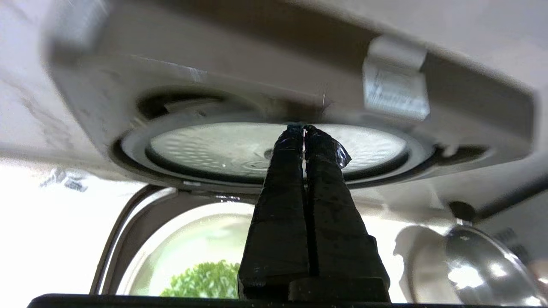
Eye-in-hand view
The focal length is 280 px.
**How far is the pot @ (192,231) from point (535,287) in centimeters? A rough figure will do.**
71 cm

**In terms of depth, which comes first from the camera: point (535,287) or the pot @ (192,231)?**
The pot @ (192,231)

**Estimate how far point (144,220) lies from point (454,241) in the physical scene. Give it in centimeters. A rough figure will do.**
65 cm

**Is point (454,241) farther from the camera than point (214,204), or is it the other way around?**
Point (454,241)

